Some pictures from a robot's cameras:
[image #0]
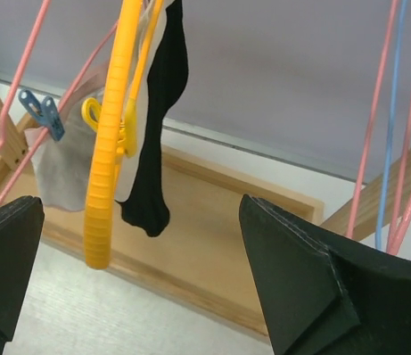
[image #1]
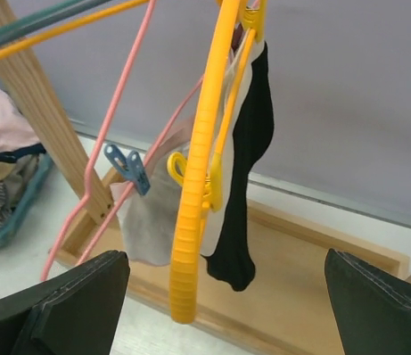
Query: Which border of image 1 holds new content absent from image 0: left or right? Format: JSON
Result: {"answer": "left"}
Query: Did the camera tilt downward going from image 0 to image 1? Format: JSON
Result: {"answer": "no"}
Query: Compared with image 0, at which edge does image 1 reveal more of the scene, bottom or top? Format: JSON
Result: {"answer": "top"}
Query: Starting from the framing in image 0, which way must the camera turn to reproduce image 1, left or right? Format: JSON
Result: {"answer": "left"}
